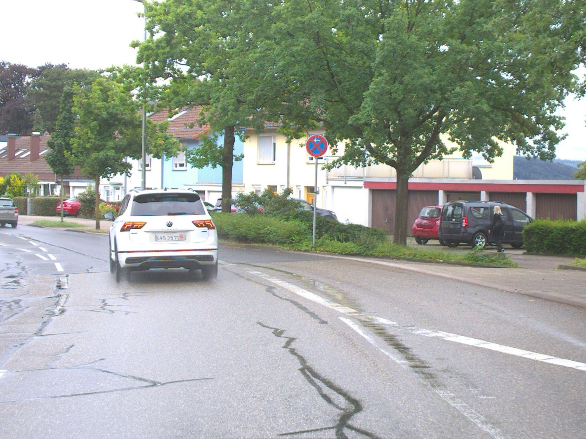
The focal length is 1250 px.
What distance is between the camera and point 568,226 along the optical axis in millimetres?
39285

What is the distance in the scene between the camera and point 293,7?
105 feet

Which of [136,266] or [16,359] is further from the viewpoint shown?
[136,266]

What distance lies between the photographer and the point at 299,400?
934 cm

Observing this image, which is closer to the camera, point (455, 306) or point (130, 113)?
point (455, 306)

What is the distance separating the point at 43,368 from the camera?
37.6ft

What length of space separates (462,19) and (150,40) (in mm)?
15378

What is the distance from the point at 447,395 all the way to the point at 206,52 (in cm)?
3277

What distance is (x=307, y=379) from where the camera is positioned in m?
10.5

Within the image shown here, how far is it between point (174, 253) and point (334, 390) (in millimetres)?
11767

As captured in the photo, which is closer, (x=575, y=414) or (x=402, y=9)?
(x=575, y=414)

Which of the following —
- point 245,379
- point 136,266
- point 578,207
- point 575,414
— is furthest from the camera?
point 578,207

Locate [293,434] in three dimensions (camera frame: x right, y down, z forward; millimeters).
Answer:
(4, 1395, 8205)

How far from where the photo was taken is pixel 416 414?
28.8ft

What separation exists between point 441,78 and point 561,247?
1168cm

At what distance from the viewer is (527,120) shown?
37639mm

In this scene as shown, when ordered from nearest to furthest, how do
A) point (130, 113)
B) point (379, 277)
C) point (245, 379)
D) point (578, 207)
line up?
point (245, 379), point (379, 277), point (578, 207), point (130, 113)

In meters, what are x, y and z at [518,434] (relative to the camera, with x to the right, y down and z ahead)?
(1.43, 1.36, 7.95)

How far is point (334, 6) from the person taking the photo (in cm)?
3163

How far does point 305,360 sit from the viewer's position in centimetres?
1172

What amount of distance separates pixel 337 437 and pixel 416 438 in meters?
0.51

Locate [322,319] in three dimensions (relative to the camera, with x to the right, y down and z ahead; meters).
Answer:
(0.36, 1.22, 15.46)

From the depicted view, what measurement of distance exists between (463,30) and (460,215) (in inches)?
453
